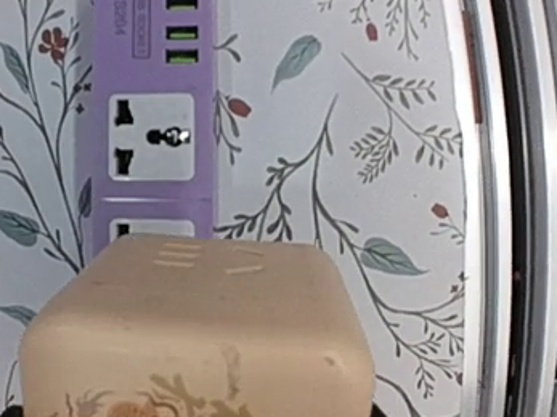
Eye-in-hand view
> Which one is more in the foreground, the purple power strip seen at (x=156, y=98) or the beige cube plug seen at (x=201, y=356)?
The beige cube plug.
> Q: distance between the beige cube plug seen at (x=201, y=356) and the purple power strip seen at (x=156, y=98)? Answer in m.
About 0.150 m.
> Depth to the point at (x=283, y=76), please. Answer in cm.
About 23.9 cm.
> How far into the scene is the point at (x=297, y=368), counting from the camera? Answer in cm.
About 7.6 cm.
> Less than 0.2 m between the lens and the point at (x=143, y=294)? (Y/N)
Y.
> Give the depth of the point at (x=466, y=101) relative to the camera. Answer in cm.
About 25.3 cm.
